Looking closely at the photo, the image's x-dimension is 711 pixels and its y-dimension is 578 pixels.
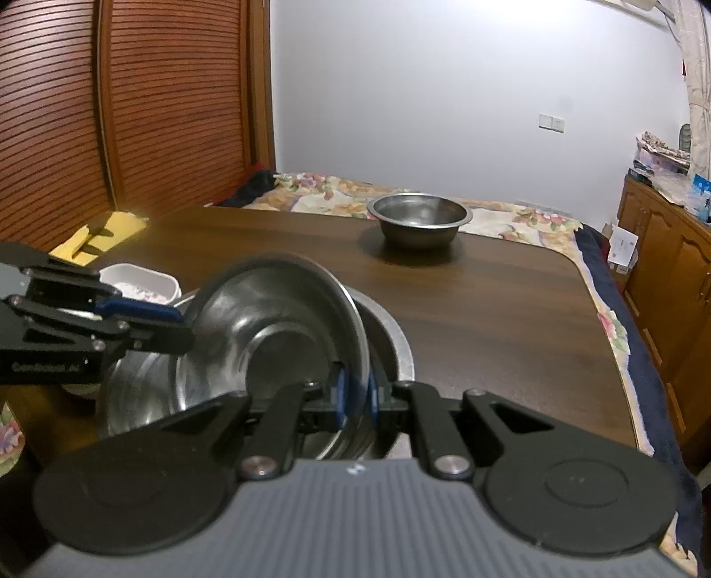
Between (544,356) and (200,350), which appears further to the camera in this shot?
(544,356)

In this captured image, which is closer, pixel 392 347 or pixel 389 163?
pixel 392 347

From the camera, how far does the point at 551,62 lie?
1374 mm

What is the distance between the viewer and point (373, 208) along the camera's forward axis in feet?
1.287

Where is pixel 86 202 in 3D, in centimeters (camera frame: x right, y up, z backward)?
(-79.8, 25.9, -70.0)

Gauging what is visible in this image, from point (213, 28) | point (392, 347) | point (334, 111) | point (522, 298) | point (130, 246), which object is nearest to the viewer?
point (392, 347)

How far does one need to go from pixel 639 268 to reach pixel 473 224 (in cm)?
114.6

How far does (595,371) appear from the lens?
213mm

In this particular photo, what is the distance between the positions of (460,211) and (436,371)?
24.4 centimetres

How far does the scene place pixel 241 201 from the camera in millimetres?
1233

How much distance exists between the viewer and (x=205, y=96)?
100.4cm

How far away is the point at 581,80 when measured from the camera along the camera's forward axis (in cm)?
135.0

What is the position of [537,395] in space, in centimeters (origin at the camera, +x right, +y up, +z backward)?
(12.9, -7.5, -20.2)

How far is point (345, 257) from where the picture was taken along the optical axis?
373 millimetres

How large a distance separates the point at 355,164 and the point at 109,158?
1735 millimetres

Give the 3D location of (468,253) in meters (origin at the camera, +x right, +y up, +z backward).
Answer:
(0.134, 0.045, -0.378)

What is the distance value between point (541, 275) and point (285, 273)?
304 mm

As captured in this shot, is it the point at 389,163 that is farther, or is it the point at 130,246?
the point at 389,163

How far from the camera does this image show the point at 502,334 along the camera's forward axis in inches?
10.20

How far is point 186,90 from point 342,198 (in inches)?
31.32

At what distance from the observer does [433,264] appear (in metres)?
0.358

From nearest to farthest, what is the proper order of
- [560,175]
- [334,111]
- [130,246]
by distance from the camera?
[130,246]
[560,175]
[334,111]

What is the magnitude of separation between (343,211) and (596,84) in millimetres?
1813
